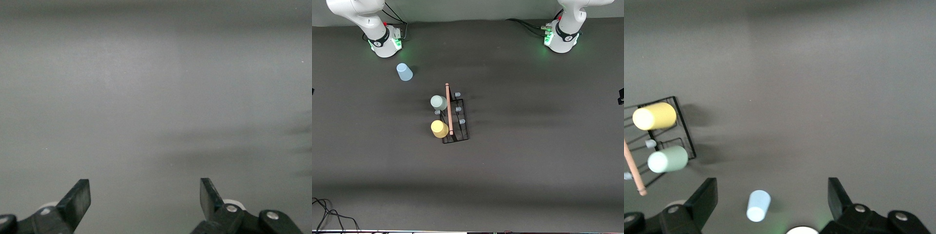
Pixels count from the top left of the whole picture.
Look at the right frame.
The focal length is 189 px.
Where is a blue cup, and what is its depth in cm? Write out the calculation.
Location: (758, 205)
Edges: (752, 221), (762, 190)
Size in the image = √((762 − 752)² + (221 − 190)²) = 33 px
Physical size ≈ 10.6 cm
Depth = focal length × physical size / size in the image = 189 × 10.6 / 33 = 60.7 cm
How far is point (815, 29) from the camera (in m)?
0.556
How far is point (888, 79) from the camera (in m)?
0.576
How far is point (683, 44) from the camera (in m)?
0.584
